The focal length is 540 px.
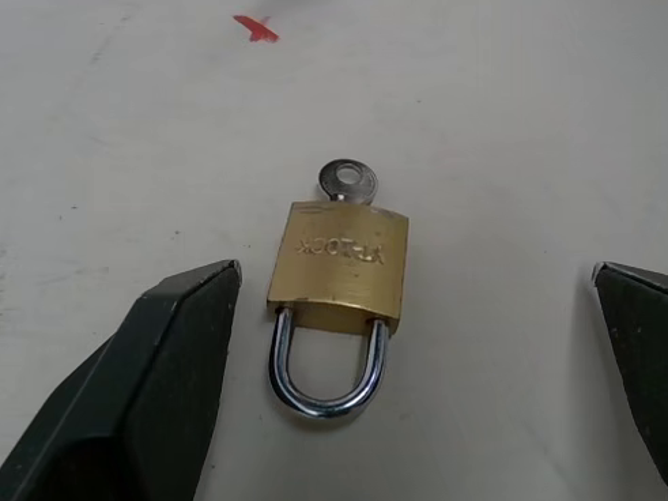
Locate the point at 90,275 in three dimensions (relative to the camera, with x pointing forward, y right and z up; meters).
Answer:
(0.107, -0.047, -0.005)

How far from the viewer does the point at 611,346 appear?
101mm

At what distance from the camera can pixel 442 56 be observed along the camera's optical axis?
150mm

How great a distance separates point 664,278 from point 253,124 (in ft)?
0.31

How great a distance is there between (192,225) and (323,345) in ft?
0.13

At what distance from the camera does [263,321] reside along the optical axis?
10.2 centimetres

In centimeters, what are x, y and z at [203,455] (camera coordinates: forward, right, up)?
(8.4, -2.0, -3.2)

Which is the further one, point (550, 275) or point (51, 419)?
point (550, 275)

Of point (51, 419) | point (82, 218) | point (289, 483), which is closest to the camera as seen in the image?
point (51, 419)

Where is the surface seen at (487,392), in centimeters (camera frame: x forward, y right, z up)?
(9.7, 2.8, -2.6)

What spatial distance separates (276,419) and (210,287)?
0.03m

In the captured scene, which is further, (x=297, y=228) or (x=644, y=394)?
(x=297, y=228)

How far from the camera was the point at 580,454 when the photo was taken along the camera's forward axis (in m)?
0.09

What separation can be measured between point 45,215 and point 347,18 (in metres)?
0.10

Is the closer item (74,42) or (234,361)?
(234,361)

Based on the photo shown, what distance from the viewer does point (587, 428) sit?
0.09 meters

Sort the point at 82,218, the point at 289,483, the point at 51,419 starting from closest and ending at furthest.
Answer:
the point at 51,419, the point at 289,483, the point at 82,218

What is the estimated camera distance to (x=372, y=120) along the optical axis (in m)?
0.13

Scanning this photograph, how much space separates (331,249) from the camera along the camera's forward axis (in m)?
0.10

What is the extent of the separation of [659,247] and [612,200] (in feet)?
0.05

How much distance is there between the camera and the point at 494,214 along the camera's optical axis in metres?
0.12

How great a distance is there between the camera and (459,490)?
0.09 m

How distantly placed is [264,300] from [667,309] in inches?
2.70
